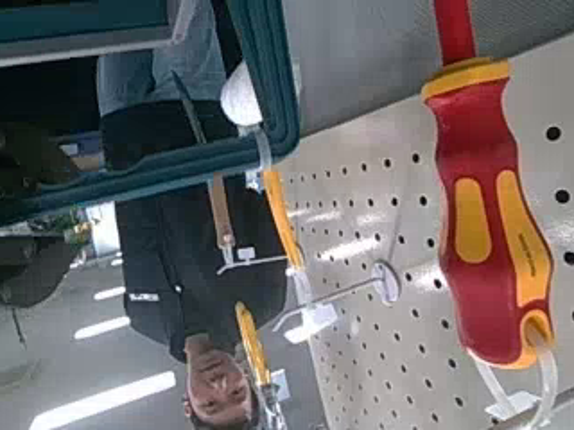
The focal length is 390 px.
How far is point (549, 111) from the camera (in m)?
0.171
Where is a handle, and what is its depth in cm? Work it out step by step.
Pixel: (495, 260)
Endpoints: (451, 66), (520, 368)
Span in pixels = √((520 − 451)² + (368 − 66)²) = 310 px
True span ≈ 9.7 cm
Depth = focal length × true span / span in pixels = 390 × 9.7 / 310 = 12.2 cm
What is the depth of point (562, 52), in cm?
16.1
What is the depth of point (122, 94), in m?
0.988
